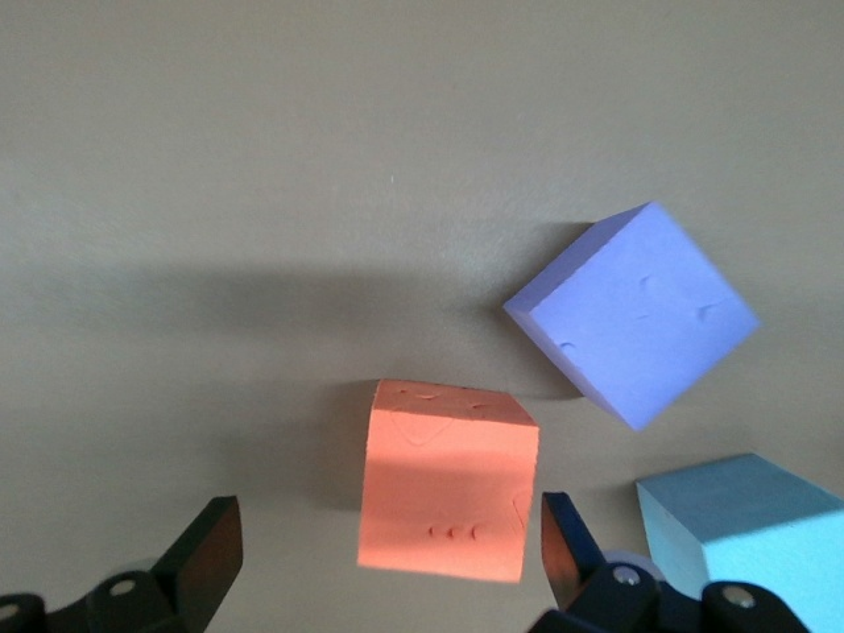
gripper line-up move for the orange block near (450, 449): 0.8 in to the right and 0.5 in up.
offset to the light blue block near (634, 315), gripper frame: 3.4 in to the right, 2.3 in up and 0.9 in forward.
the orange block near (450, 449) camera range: 7.1 in.
